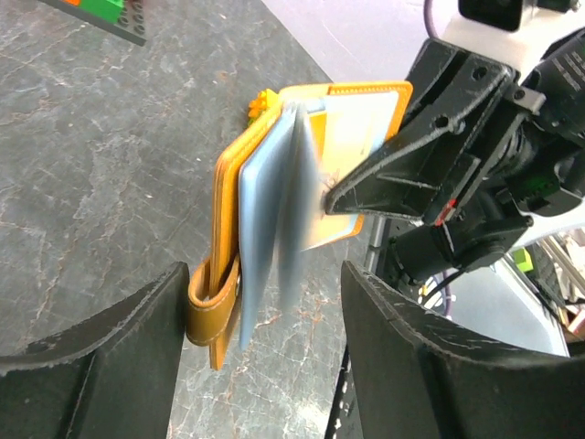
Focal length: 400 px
proximity winner the surface at x=63, y=338 vs the surface at x=213, y=271:
the surface at x=63, y=338
the surface at x=160, y=58 distance from viewpoint:
383 millimeters
proximity winner the surface at x=178, y=115 vs the surface at x=69, y=286:
the surface at x=69, y=286
